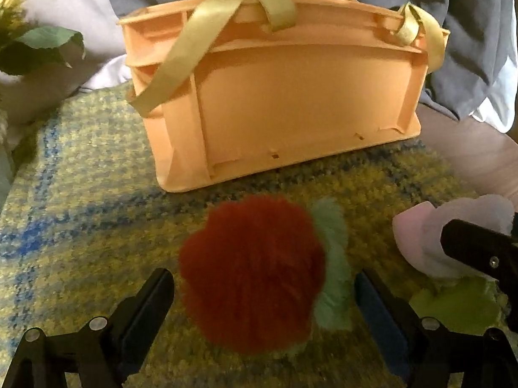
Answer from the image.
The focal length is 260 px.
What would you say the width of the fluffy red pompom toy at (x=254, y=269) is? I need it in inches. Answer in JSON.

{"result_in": 2.3}

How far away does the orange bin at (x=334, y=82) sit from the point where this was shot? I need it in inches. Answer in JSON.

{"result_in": 7.4}

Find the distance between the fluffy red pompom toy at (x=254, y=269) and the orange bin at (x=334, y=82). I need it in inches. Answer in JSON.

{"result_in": 6.4}

